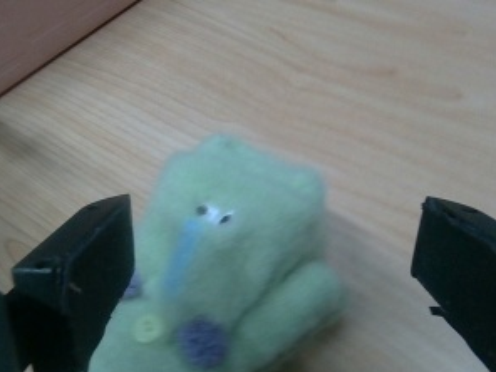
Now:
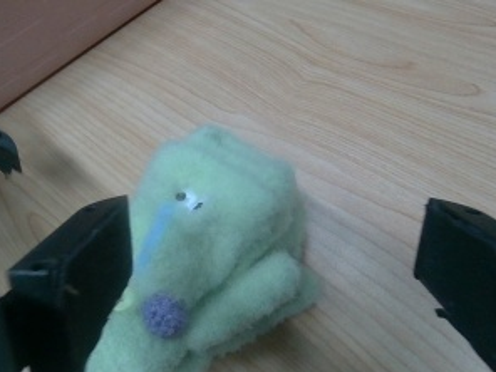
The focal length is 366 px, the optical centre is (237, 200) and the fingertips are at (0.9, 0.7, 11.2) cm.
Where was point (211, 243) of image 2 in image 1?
[246, 259]
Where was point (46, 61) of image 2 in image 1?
[9, 69]
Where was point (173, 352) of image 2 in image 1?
out of view
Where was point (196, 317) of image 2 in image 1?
[236, 340]
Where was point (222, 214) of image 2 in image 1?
[257, 227]
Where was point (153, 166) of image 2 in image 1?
[167, 179]
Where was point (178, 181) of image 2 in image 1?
[198, 194]
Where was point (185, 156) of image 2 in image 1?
[201, 167]
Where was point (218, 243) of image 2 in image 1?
[253, 258]
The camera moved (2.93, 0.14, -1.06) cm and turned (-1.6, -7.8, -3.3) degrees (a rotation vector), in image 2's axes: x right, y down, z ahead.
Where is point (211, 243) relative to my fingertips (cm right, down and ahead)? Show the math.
Match in image 1: (246, 259)
Lens distortion: small
With the camera's turn undone = (246, 259) rotated by (1.6, 7.8, 3.3) degrees = (293, 251)
Disparity in x = 293 - 211 = 82 px
Pixels from centre = 293 - 237 = 56 px
Depth = (focal length * move right - pixels from centre * move ahead) / disparity = (366 * 2.93 - 56 * (-1.06)) / 82 = (1072.38 - (-59.36)) / 82 = 1131.74 / 82 = 13.8 cm
Right of the camera = (x - centre x) * depth / focal length = (211 - 237) * 13.8 / 366 = -1.0 cm
Down from the camera = (y - centre y) * depth / focal length = (243 - 200) * 13.8 / 366 = 1.6 cm
Offset = (right, down, depth) - fingertips = (-1.0, 1.6, 13.8) - (0.9, 0.7, 11.2) = (-1.9, 0.9, 2.6) cm
Between the fingers? no
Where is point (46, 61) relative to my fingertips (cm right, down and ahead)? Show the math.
Match in image 1: (9, 69)
Lens distortion: small
With the camera's turn undone = (9, 69) rotated by (1.6, 7.8, 3.3) degrees = (79, 56)
Disparity in x = 79 - 46 = 33 px
Pixels from centre = 79 - 237 = -158 px
Depth = (focal length * move right - pixels from centre * move ahead) / disparity = (366 * 2.93 - (-158) * (-1.06)) / 33 = (1072.38 - 167.48) / 33 = 904.9 / 33 = 27.4 cm
Right of the camera ≈ -14.5 cm
Down from the camera ≈ -10.6 cm
Offset = (right, down, depth) - fingertips = (-14.5, -10.6, 27.4) - (0.9, 0.7, 11.2) = (-15.4, -11.3, 16.2) cm
Between the fingers? no
